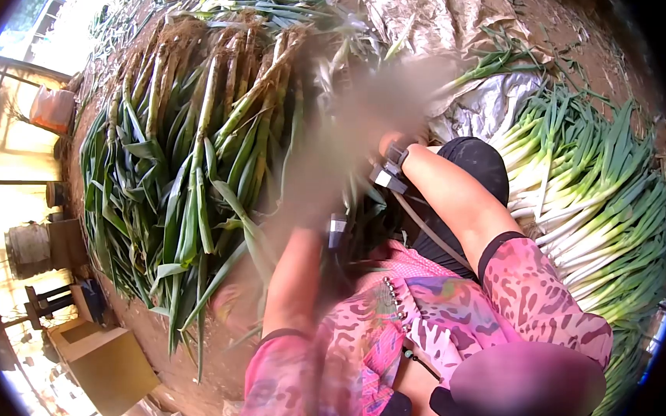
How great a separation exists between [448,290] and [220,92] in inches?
27.51

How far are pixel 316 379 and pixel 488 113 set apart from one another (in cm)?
107.3

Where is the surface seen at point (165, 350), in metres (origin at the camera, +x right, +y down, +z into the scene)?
(-1.199, 1.055, 1.170)

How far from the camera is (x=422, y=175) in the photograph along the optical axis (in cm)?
34.1

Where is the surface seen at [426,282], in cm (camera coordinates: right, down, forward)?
(13.2, 10.5, 30.4)

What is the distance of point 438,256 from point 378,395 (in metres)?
0.318

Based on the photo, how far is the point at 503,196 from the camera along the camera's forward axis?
1.101 ft

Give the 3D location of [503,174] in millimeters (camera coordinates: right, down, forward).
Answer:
(305, -57, 342)

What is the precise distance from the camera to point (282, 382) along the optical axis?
0.650 ft

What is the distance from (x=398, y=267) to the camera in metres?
0.468

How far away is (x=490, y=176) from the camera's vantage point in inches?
12.85

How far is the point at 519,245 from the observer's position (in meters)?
0.202

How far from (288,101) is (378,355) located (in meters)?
0.591

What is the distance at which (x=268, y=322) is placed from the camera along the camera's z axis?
320 millimetres

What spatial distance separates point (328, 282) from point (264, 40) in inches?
29.81

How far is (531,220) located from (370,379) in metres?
0.672

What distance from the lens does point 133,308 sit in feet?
3.977

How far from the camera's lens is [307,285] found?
0.369 m
